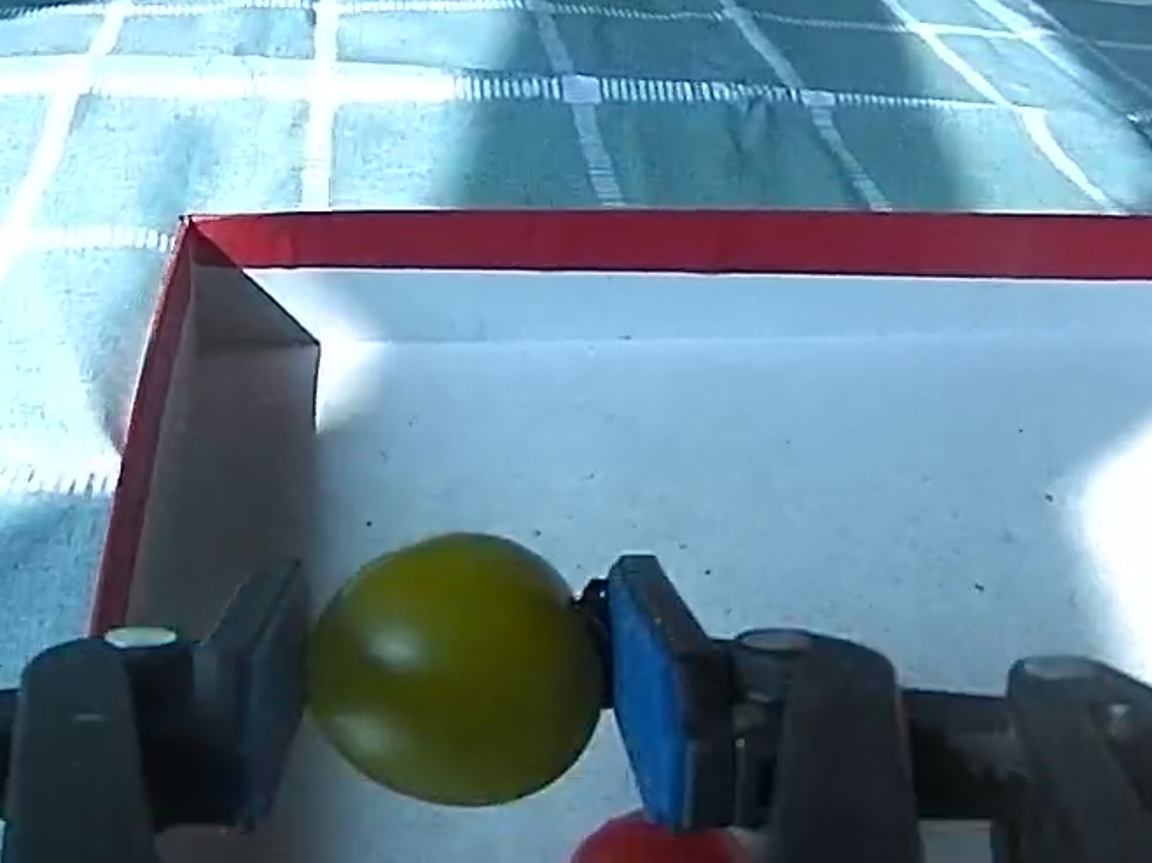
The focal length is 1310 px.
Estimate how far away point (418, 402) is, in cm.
30.4
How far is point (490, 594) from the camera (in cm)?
13.9
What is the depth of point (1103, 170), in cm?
44.6
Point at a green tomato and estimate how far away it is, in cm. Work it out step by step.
Position in the image: (457, 675)
Endpoints: (330, 738), (580, 613)
Size in pixels = √((580 - 330)² + (738 - 613)²) = 280 px
Physical size ≈ 3.1 cm
Depth = focal length · physical size / size in pixels = 1310 · 3.1 / 280 = 14.5 cm
